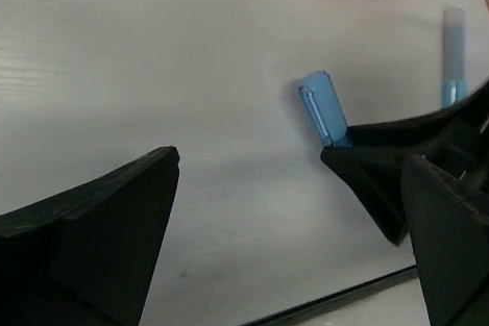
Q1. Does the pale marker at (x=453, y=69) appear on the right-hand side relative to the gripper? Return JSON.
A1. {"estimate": true}

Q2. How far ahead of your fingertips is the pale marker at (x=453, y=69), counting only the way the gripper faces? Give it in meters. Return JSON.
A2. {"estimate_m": 0.210}

